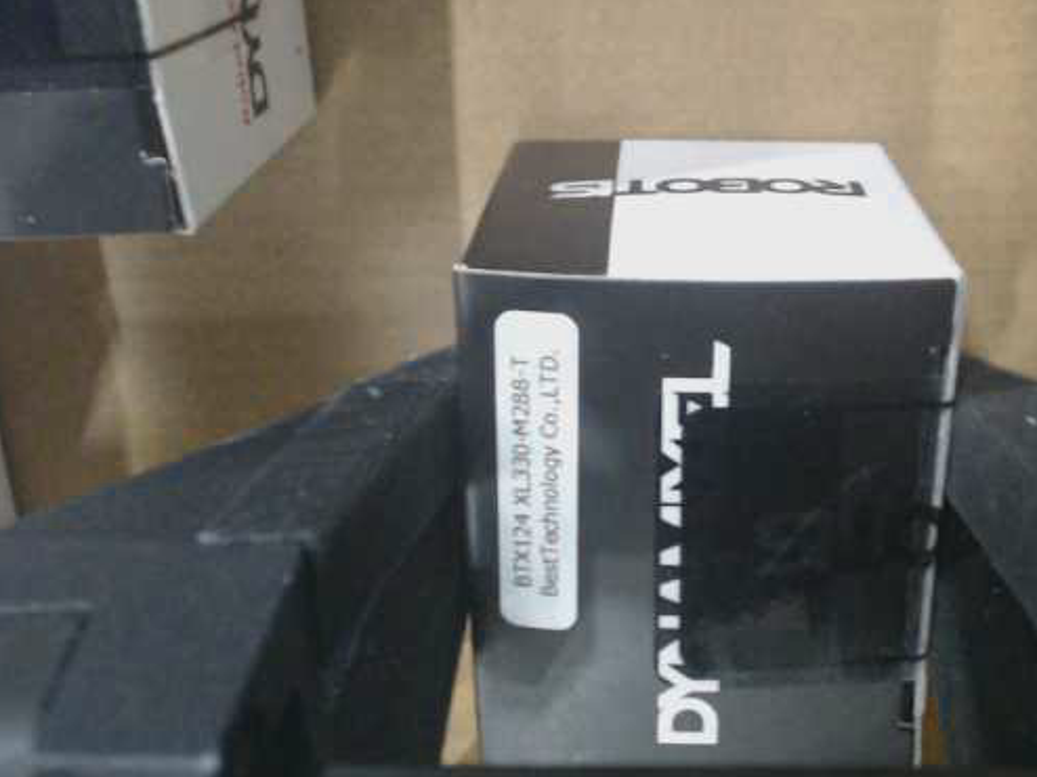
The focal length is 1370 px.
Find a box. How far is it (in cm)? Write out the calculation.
Pixel: (710, 328)
Edge pixels: (469, 452), (945, 452)
Span in the image = 945 - 469 = 476 px
Physical span: about 4.6 cm
Depth = focal length * physical span / span in the image = 1370 * 4.6 / 476 = 13.2 cm
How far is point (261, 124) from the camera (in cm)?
14.9
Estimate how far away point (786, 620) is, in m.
0.138
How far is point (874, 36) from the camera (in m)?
0.171
